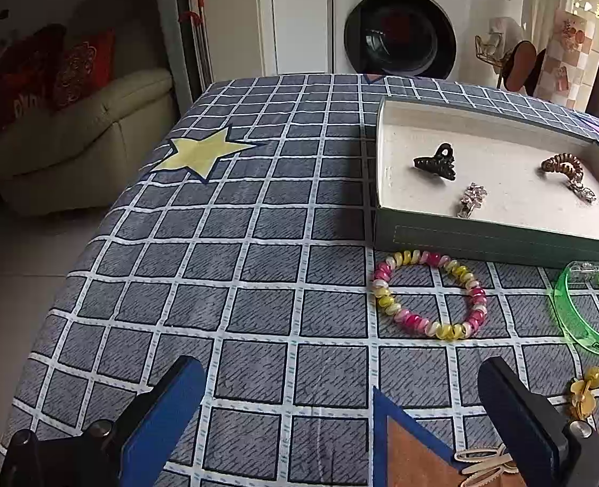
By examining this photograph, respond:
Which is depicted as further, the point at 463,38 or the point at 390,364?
the point at 463,38

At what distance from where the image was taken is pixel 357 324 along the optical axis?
0.587 ft

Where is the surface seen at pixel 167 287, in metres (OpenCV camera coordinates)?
(-0.090, 0.029, 0.211)

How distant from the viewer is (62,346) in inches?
7.15

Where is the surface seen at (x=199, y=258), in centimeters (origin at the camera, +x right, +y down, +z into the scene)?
(-7.1, 1.0, 22.8)

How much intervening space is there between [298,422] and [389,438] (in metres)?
0.045

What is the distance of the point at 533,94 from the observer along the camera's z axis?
3.050ft

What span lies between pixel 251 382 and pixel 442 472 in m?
0.106

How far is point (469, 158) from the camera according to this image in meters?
0.291

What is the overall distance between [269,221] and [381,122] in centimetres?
16.9

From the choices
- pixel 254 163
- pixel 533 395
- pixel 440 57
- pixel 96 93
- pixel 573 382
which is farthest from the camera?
pixel 440 57

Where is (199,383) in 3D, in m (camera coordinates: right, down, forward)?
(-0.036, 0.048, 0.105)

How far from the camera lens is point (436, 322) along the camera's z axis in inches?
6.45

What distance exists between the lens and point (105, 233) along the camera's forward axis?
0.257 metres

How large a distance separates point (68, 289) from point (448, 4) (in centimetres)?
157.4

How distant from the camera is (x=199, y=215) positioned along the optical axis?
262mm

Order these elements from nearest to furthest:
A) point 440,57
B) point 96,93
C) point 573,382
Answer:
point 573,382 → point 96,93 → point 440,57

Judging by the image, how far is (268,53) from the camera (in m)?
1.209

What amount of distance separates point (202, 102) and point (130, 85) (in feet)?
2.431

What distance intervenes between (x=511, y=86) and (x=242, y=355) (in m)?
1.421

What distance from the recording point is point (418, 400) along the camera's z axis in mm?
143

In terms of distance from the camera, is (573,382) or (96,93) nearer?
(573,382)

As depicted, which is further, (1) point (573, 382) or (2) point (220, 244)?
(2) point (220, 244)
